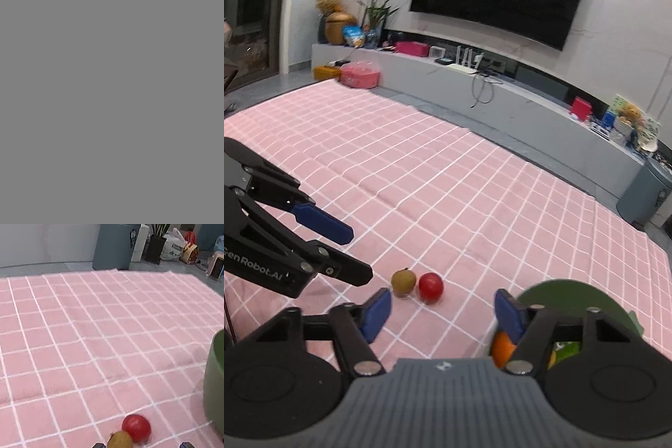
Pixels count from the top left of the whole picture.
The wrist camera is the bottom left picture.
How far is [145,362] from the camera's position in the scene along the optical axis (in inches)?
14.25

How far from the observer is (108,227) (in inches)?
60.19

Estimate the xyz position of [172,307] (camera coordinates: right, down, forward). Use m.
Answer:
(0.122, -0.061, 0.528)

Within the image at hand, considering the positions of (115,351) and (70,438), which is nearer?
(70,438)

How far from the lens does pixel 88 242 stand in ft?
5.564

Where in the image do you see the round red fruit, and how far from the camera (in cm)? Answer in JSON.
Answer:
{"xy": [136, 429], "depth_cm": 24.5}

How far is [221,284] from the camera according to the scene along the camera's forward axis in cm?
208.5

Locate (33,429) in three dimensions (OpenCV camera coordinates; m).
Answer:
(-0.081, 0.090, 0.245)

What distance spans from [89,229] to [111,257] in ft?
0.845

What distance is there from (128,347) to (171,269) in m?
1.843

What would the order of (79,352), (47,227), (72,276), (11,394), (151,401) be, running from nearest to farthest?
(11,394) < (151,401) < (79,352) < (72,276) < (47,227)

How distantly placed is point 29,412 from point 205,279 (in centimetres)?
208.8

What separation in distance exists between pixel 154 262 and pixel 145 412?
194.8 centimetres

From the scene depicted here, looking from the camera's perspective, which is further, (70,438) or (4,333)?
(4,333)

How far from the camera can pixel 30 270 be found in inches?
61.73

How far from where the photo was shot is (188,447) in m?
0.127

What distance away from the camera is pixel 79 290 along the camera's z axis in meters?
0.507

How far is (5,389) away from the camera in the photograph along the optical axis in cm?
27.8
